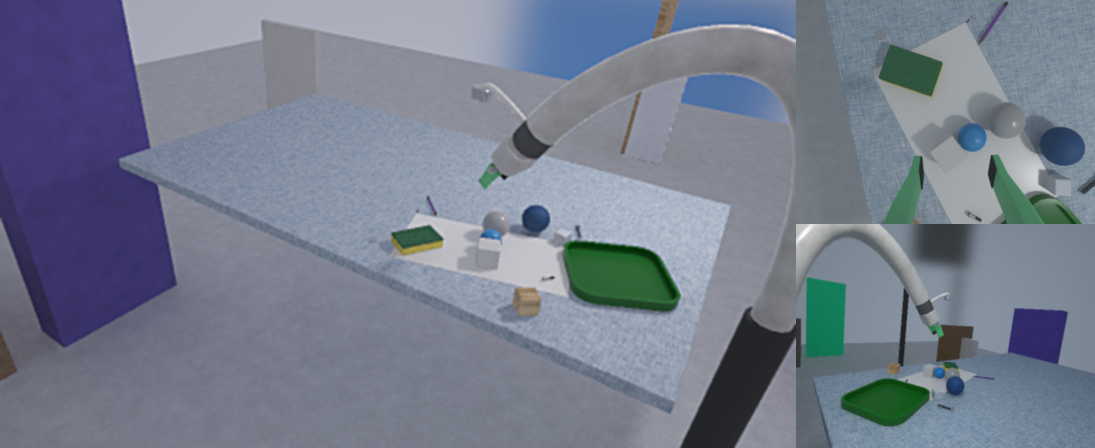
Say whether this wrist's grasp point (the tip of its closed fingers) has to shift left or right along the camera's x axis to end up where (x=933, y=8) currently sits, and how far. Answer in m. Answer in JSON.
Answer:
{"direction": "left", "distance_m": 0.033}

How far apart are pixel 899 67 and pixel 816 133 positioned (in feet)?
3.43

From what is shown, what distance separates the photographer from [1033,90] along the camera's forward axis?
35.1 cm

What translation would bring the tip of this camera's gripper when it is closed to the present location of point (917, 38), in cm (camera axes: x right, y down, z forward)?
(-6.5, -19.0, 19.7)

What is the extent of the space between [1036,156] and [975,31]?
27.0 cm

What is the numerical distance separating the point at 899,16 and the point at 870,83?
14.4 cm

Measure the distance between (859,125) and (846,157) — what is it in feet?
2.89

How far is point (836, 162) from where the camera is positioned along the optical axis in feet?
3.52

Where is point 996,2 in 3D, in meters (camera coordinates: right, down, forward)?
(0.101, -0.217, 0.357)

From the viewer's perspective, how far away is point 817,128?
1080mm

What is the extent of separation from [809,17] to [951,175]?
1.34 metres

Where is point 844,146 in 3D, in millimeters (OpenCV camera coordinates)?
(-606, 204, 1078)

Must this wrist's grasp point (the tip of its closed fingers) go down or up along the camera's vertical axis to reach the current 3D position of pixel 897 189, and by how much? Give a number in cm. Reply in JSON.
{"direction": "down", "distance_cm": 10.0}

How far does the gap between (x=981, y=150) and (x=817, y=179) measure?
1.15 meters

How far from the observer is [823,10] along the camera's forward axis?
110.8 cm

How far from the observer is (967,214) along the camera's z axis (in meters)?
0.34

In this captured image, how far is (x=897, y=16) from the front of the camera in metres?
0.35

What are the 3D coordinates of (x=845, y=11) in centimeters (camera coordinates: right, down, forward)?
(-19.5, -19.7, 35.2)

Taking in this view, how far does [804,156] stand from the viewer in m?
1.07

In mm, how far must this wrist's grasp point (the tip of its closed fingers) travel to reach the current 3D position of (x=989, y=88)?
228

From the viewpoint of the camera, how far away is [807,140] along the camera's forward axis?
1.08 meters

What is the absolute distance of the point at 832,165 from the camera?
3.520 ft
